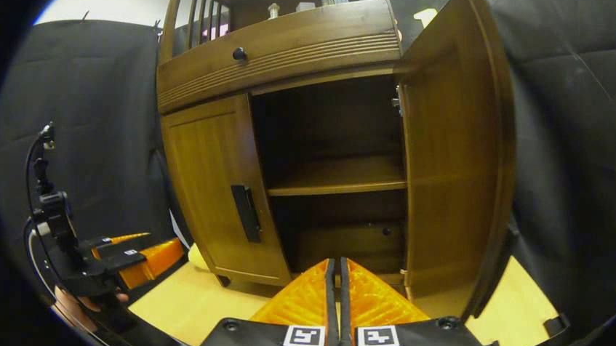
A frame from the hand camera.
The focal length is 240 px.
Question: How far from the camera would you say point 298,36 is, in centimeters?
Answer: 34.9

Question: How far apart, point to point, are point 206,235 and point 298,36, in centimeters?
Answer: 58.9

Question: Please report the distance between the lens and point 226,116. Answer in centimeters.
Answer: 44.1

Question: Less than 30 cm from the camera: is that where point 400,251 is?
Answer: no

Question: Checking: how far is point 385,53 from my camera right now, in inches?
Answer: 12.5

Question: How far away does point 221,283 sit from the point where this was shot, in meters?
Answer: 0.681

